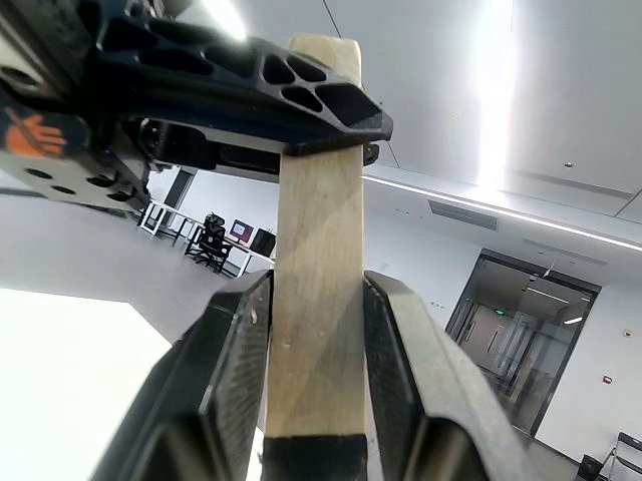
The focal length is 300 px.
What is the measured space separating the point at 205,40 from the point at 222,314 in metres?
0.081

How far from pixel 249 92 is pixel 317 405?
94mm

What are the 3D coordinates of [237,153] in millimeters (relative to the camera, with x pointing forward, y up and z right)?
(132, 45, -36)

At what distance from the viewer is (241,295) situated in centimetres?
7.5

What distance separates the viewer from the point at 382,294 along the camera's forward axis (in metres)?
0.079

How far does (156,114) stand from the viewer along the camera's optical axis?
92 millimetres

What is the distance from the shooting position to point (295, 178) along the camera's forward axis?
10.5 centimetres

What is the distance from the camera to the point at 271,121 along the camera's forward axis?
9.5 cm

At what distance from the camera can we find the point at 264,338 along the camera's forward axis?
0.280ft

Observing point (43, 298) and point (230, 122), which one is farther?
point (43, 298)

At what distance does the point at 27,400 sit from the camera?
35.3 centimetres

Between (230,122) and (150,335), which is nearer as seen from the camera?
(230,122)

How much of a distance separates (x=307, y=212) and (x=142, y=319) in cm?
74.6

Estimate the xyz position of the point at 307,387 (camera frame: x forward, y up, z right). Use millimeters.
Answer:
(91, -39, -4)

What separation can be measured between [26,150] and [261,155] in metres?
0.076

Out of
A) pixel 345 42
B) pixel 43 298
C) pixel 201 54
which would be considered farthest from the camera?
pixel 43 298

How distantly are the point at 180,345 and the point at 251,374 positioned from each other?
18 millimetres

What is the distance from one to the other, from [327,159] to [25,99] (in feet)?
0.284

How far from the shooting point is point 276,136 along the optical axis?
0.319ft

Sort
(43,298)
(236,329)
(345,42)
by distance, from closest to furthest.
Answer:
(236,329) < (345,42) < (43,298)

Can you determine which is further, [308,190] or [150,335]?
[150,335]

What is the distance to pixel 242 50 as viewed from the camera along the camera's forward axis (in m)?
0.091

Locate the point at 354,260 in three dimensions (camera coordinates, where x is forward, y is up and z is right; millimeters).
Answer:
(99, -1, 11)
